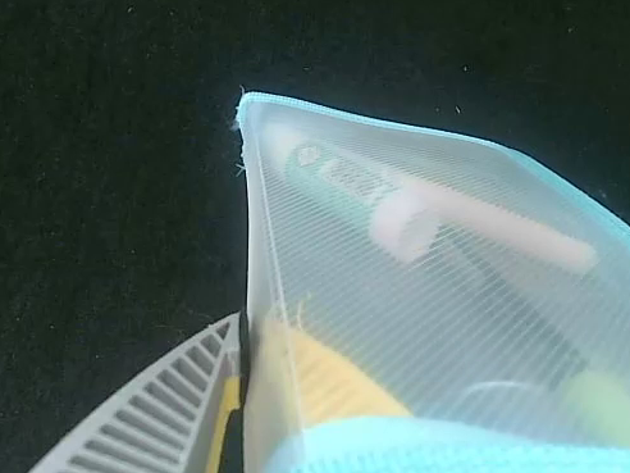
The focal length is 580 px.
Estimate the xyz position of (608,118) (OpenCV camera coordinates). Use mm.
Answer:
(139, -56, 277)

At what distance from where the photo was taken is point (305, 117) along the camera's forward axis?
0.269 m

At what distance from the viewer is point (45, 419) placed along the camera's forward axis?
25.4cm

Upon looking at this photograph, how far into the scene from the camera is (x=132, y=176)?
10.39 inches

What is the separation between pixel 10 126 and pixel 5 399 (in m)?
0.121

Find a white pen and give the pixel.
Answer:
(424,214)

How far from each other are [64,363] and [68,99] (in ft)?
0.387

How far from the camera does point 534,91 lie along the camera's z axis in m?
0.276

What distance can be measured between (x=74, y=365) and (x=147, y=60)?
0.141 m

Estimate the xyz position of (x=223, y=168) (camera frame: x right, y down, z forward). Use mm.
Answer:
(-42, -31, 266)

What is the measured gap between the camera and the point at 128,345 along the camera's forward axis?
0.847 ft

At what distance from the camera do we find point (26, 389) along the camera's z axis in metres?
0.255

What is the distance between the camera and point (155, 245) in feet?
0.859

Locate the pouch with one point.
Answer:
(424, 312)

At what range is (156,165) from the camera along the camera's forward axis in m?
0.265

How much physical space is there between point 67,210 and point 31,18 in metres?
0.089
